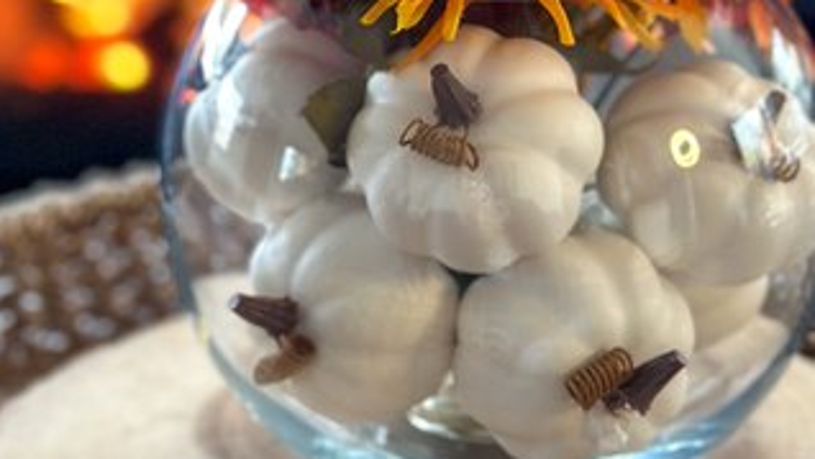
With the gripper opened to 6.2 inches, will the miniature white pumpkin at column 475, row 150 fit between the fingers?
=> yes
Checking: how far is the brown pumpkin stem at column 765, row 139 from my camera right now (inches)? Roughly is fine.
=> 29
